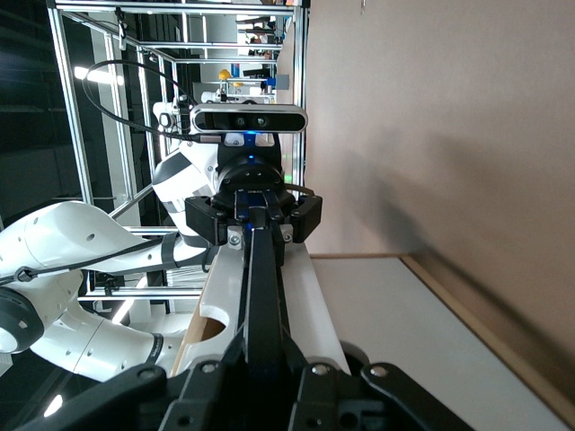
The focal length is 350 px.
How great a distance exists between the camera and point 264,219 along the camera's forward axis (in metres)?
0.244

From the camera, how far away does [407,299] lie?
27.3cm

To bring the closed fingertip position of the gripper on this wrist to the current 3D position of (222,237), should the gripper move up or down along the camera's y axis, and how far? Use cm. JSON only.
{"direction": "up", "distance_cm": 4.5}

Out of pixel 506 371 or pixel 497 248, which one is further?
pixel 497 248

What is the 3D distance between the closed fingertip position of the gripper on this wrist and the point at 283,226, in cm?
9.9

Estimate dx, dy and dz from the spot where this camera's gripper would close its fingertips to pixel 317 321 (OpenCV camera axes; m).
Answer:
(0.024, -0.009, 0.005)

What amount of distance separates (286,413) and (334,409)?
1.5 centimetres

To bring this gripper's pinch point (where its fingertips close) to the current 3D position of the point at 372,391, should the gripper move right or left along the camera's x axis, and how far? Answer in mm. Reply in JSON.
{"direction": "right", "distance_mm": 35}

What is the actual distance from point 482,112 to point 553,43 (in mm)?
66

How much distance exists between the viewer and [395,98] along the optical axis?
41.9 centimetres

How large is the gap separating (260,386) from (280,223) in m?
0.142

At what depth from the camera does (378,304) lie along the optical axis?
26.5cm

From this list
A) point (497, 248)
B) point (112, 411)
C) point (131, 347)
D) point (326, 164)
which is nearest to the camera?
point (112, 411)

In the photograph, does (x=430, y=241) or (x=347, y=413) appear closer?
(x=347, y=413)

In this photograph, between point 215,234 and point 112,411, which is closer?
point 112,411

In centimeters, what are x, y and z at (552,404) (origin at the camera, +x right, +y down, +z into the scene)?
(12.8, 9.2, 16.9)

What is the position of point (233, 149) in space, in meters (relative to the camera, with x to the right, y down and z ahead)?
(-0.051, -0.061, 0.314)

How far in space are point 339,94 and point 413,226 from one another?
454 mm

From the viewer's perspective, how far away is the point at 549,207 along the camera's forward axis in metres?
0.187

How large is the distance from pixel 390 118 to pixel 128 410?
0.420 metres

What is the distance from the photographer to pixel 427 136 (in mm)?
334

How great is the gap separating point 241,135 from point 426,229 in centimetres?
19.6

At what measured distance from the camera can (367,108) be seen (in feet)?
1.735

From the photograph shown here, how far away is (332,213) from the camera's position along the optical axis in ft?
2.594

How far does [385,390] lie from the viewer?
3.91 inches

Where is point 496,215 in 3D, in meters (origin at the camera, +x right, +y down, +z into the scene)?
(0.138, -0.001, 0.231)

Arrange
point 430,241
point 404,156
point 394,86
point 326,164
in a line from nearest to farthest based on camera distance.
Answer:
point 430,241
point 404,156
point 394,86
point 326,164
